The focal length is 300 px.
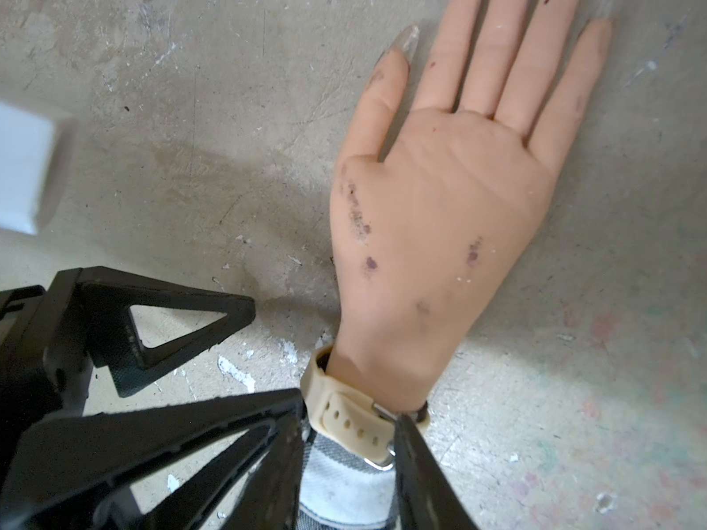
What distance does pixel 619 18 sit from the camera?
0.130 meters

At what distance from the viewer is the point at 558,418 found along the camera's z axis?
141 millimetres

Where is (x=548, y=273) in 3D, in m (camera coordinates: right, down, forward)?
(0.090, 0.004, 0.140)

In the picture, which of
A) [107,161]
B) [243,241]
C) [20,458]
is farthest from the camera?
[107,161]

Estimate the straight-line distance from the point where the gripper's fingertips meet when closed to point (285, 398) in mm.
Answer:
31

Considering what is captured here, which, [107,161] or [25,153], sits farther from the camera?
[107,161]

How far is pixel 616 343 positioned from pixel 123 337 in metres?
0.229

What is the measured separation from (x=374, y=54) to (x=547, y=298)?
14.5cm

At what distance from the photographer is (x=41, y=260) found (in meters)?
0.245

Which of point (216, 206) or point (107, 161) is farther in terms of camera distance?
point (107, 161)

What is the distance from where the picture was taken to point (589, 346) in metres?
0.137

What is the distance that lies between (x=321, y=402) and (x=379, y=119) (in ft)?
0.384

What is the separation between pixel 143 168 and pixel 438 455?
25.6 centimetres

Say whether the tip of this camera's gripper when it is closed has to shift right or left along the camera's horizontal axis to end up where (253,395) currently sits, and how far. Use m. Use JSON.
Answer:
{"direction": "left", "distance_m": 0.035}

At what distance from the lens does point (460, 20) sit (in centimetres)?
13.4

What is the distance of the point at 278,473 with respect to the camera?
0.230 feet

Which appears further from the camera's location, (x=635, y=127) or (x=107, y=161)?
(x=107, y=161)

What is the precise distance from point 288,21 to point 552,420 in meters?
0.243

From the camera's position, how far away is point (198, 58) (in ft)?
0.632

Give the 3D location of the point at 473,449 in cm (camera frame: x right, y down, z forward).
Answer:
(6.0, 8.7, 15.2)

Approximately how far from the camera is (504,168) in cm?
11.5

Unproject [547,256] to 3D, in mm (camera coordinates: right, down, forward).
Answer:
(90, -4, 140)

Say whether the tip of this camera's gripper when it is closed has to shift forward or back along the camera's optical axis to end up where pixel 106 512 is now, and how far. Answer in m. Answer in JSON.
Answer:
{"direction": "back", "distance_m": 0.020}

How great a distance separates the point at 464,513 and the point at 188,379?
0.198m

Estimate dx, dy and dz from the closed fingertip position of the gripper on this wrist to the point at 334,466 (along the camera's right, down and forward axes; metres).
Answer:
(-0.006, 0.025, 0.023)

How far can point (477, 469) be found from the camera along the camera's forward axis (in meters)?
0.152

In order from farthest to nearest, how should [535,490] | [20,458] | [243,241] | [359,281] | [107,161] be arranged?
[107,161] > [243,241] > [535,490] > [359,281] > [20,458]
